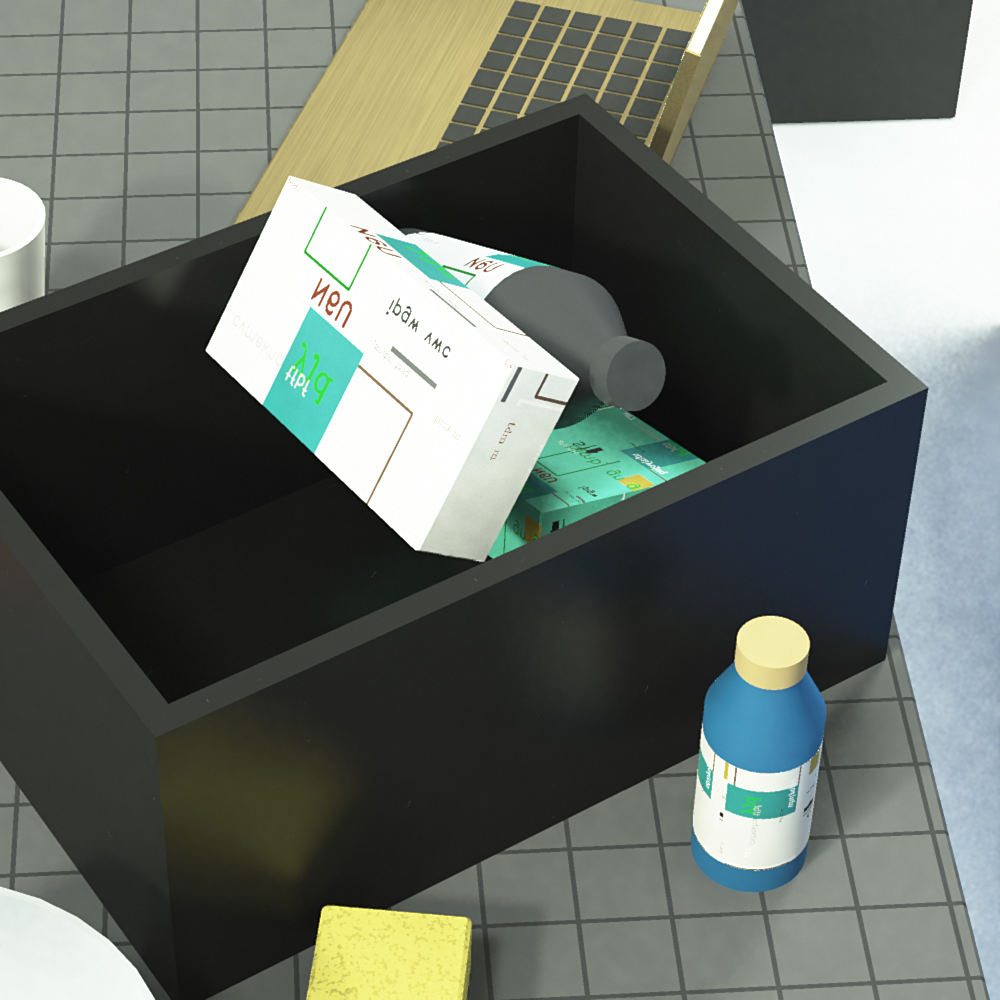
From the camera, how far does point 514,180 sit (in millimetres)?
1404

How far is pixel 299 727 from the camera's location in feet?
3.763

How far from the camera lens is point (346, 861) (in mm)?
1220

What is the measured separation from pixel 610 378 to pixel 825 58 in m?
1.531

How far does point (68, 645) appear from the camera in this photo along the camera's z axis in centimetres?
115.3

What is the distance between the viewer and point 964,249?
259.5cm

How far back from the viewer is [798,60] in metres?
2.679

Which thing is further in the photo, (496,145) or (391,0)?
(391,0)

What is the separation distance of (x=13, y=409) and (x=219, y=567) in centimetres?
15.0

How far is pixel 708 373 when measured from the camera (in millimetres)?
1390

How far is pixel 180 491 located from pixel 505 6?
0.486 m

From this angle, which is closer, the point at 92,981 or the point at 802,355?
the point at 92,981

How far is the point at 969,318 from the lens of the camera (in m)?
2.524

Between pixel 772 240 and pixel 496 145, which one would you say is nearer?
pixel 496 145

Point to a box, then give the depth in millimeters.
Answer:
(390,370), 1233 millimeters

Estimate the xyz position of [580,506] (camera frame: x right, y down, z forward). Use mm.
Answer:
(35, 3, 1275)

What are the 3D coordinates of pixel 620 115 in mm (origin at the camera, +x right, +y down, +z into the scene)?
(69, -221, 1671)

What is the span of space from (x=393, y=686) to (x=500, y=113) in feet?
1.925
